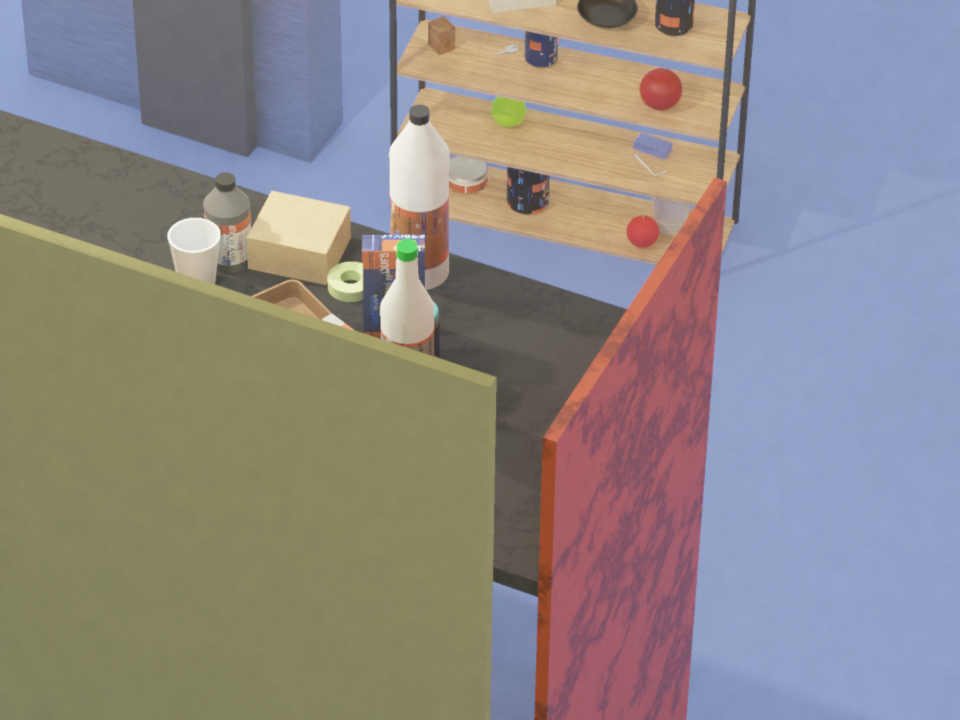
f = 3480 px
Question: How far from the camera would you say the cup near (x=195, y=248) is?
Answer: About 5.25 m.

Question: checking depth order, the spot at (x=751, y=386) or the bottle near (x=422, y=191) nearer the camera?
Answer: The bottle near (x=422, y=191).

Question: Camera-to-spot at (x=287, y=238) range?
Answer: About 5.24 m.

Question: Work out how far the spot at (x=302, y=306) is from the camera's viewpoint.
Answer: About 5.22 m.

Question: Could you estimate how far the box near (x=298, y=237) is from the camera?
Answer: About 5.24 m.

